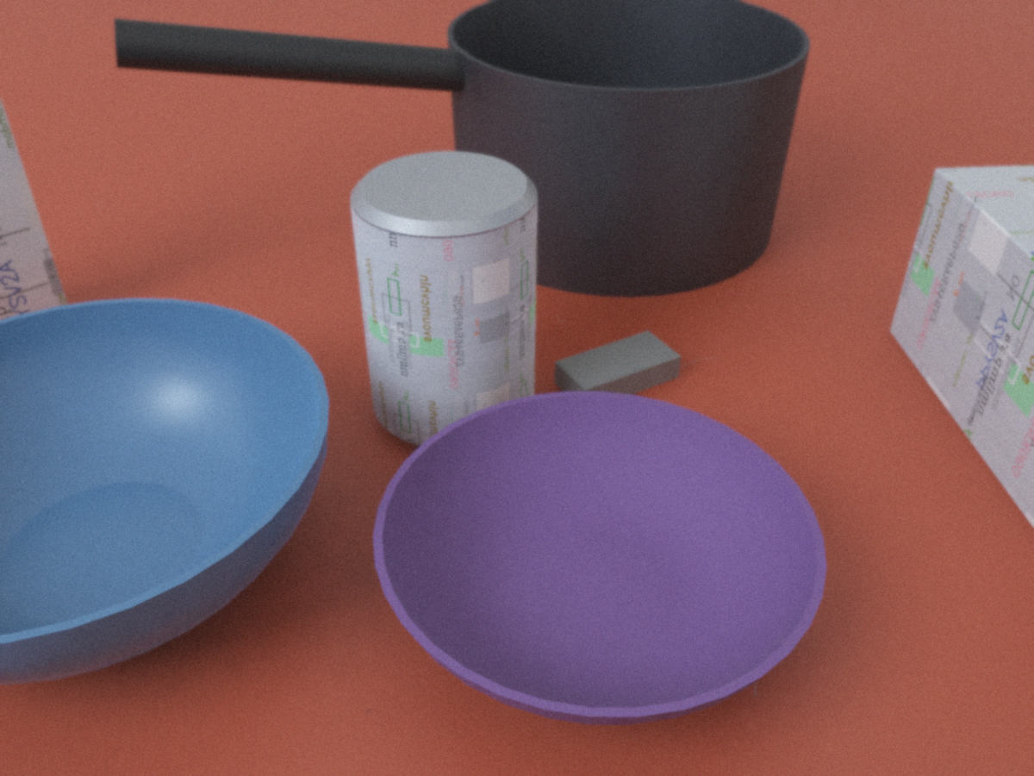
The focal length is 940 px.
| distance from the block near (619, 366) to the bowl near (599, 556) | 11.2 cm. |
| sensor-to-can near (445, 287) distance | 35.7 cm. |
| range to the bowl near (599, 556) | 35.5 cm. |
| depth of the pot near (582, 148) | 46.7 cm. |
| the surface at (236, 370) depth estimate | 39.8 cm. |
